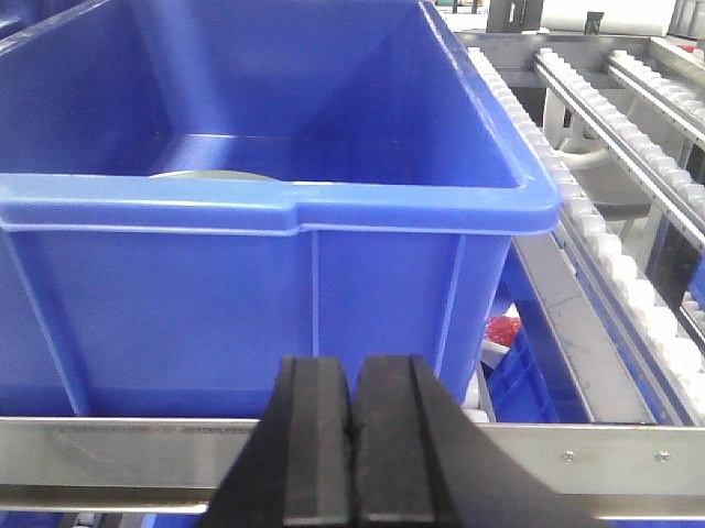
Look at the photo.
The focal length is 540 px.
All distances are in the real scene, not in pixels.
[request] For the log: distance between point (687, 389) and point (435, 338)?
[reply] About 7.8 in.
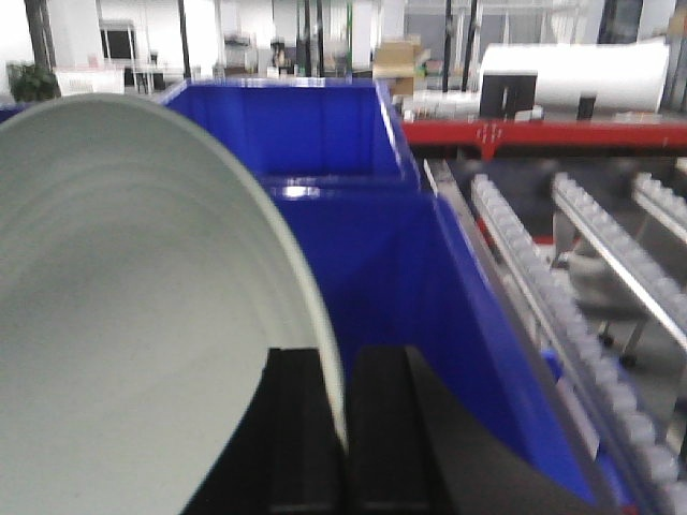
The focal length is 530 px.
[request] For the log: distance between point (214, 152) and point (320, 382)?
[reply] About 3.2 in.
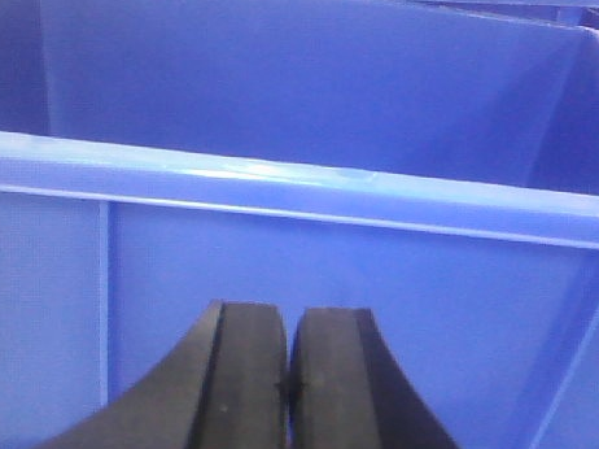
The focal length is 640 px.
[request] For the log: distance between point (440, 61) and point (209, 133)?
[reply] About 8.1 in.
